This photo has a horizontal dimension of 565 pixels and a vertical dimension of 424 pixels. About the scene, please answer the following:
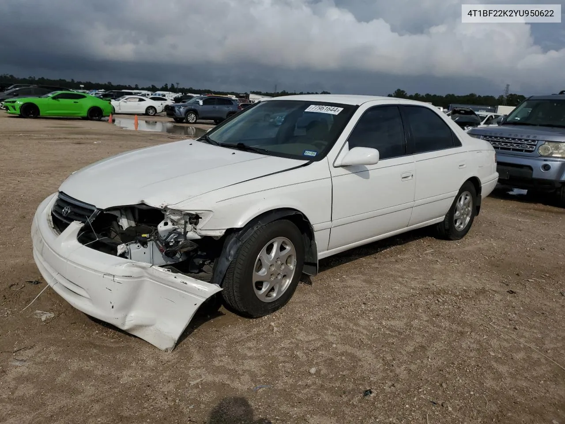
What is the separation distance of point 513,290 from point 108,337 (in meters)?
3.59

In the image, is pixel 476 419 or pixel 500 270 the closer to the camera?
pixel 476 419

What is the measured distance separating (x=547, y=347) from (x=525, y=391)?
0.71 m

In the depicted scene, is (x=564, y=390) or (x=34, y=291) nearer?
(x=564, y=390)

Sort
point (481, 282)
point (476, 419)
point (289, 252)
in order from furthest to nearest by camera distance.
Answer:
point (481, 282)
point (289, 252)
point (476, 419)

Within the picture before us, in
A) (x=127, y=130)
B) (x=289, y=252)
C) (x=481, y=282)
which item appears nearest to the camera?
(x=289, y=252)

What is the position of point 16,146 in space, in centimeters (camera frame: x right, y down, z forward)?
(-644, -158, 1182)

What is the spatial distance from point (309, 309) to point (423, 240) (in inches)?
101

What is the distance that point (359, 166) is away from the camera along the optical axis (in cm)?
419

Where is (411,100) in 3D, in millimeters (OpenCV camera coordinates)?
(1448, -1259, 5480)

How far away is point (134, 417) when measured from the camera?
258 centimetres

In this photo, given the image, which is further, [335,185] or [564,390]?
[335,185]

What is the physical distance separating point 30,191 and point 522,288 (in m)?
6.60

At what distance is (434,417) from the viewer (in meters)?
2.70

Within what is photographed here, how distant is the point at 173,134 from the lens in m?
18.9

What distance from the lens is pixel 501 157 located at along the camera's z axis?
8.64 metres

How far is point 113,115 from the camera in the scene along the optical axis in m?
29.4

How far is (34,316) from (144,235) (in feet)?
3.61

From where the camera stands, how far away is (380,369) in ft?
10.3

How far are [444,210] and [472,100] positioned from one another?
71.0 metres

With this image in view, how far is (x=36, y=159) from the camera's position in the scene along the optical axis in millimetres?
10023

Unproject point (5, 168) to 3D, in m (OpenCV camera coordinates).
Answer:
(-5.03, -0.79, 8.84)

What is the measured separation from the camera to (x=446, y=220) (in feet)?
18.6
